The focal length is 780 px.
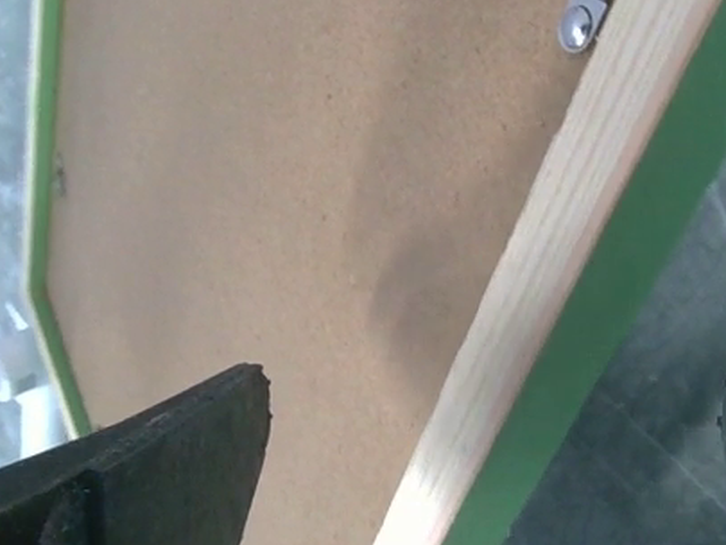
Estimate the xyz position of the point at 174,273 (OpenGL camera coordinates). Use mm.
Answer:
(-67, 0, -307)

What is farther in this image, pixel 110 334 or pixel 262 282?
pixel 110 334

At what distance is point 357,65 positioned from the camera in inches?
7.51

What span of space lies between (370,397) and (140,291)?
17.6cm

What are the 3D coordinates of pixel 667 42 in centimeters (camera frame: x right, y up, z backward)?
(4.2, 3.2, -10.2)

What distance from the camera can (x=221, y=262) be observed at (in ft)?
0.88

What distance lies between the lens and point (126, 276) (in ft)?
1.18

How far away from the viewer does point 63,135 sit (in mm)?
423

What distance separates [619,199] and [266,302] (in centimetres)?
14.8

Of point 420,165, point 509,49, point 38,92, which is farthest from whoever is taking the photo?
point 38,92

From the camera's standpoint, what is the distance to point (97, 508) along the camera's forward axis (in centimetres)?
9.6

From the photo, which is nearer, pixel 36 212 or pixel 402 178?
pixel 402 178

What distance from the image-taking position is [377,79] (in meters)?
0.18

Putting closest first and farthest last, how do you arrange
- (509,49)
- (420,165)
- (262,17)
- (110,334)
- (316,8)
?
(509,49) < (420,165) < (316,8) < (262,17) < (110,334)

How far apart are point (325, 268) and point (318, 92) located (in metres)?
0.05

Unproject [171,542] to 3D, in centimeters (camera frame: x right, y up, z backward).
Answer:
(-2.6, -3.7, -11.4)

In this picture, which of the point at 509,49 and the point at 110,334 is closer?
the point at 509,49

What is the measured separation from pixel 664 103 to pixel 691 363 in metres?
0.16

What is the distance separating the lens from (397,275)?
18.3 cm

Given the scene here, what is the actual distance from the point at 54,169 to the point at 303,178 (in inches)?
10.43

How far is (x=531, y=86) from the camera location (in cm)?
14.2

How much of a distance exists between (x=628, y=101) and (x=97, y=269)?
1.076ft

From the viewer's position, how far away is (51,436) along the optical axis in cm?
50.9
